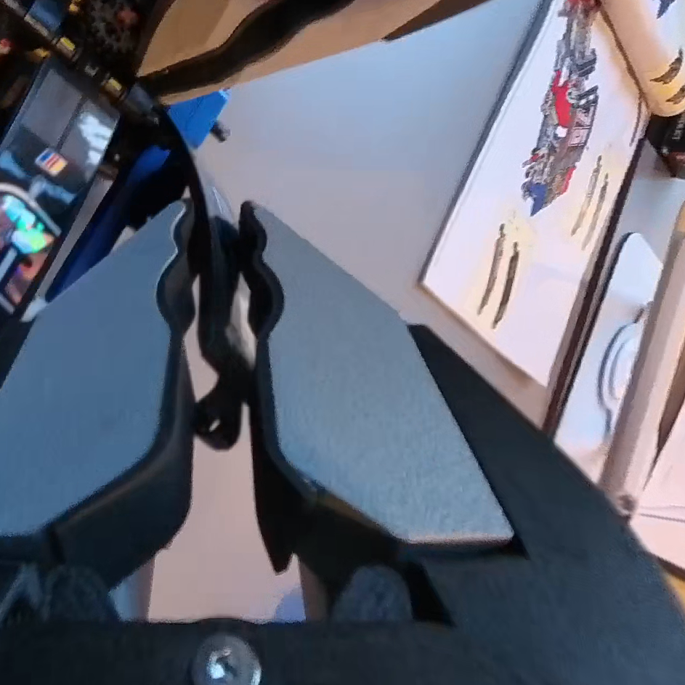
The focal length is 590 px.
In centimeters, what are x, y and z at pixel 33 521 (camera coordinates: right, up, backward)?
(-3.5, -2.0, -6.3)

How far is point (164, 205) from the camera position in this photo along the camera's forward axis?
0.507ft

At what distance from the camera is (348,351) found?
0.093 m

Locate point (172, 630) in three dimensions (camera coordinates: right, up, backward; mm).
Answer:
(-16, -25, -54)

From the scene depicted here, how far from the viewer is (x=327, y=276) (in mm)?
109

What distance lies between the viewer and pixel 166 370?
0.273ft

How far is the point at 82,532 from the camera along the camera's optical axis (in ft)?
0.209

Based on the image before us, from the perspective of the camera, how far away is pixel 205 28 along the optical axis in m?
0.133

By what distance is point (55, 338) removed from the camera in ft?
0.279

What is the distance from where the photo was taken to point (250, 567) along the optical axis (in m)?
0.320

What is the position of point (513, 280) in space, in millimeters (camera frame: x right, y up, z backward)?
(113, 48, -448)

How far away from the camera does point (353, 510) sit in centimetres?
7.2
